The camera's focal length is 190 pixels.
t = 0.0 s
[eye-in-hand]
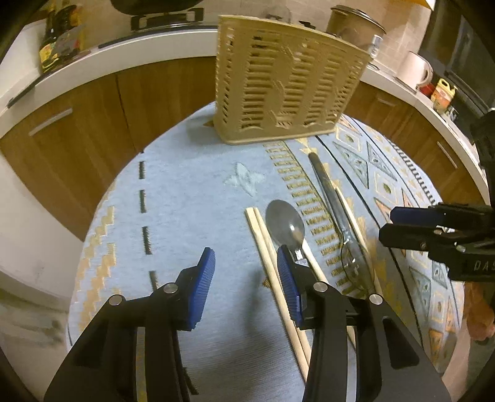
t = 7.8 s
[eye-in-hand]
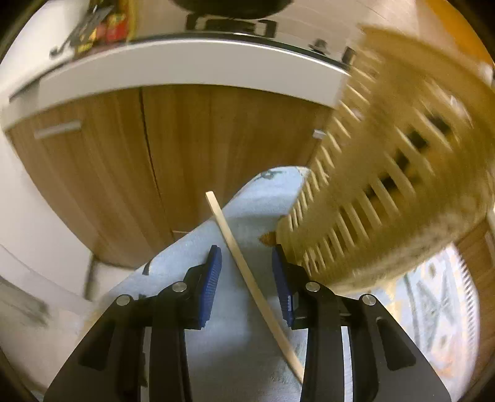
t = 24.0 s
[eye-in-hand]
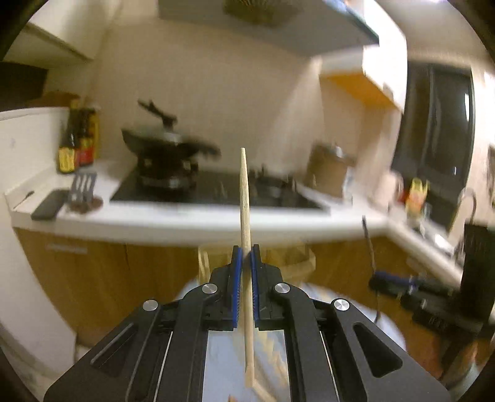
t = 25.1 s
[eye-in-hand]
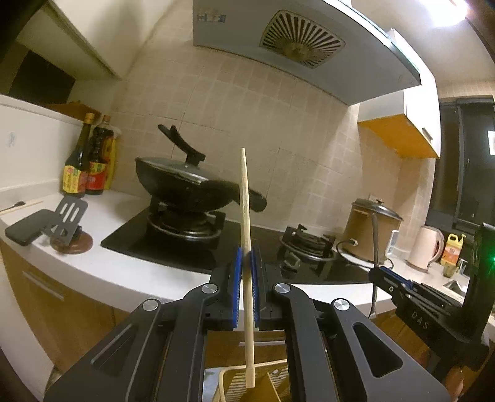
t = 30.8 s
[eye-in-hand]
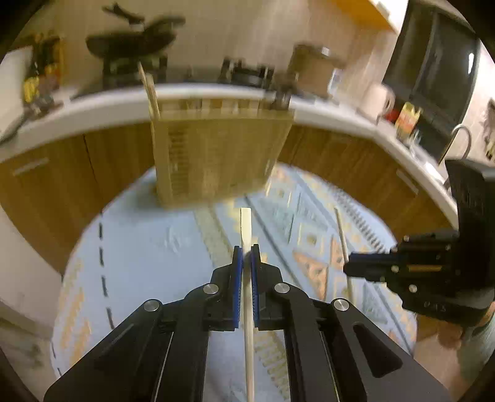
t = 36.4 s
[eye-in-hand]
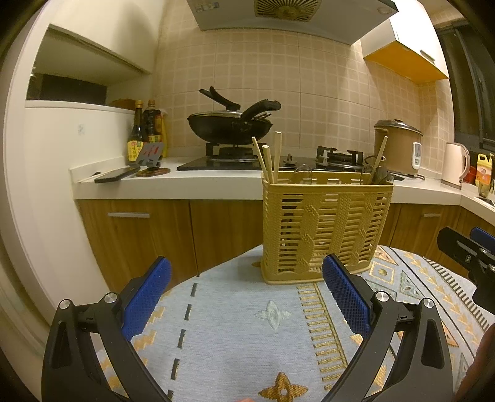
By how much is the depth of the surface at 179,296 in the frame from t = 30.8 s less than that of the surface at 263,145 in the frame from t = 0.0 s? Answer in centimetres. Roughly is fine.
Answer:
4 centimeters
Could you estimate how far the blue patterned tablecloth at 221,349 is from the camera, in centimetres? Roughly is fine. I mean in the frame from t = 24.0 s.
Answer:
25 centimeters
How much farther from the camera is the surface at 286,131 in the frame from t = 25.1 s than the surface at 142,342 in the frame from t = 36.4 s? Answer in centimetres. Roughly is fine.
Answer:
67 centimeters
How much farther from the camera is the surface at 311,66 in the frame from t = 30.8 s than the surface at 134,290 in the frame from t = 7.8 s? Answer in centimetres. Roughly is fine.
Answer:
53 centimeters
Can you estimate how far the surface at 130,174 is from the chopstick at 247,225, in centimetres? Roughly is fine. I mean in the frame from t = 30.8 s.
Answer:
39 centimeters
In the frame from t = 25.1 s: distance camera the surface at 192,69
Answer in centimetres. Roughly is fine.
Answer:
67 centimeters
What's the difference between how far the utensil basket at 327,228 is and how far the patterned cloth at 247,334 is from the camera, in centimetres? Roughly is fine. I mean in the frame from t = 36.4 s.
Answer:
4 centimeters
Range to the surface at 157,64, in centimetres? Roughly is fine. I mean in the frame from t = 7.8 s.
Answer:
14 centimeters
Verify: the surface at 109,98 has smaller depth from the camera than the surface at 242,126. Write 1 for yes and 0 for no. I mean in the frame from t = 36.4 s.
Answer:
0
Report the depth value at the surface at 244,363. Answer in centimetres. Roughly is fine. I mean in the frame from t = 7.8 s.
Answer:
8 centimeters
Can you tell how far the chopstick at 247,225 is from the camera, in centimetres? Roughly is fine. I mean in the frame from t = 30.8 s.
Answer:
13 centimeters
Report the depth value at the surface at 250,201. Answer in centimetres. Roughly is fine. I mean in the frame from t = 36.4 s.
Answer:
42 centimeters
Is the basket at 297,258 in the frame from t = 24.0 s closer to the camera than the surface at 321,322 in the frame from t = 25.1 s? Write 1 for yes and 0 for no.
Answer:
0
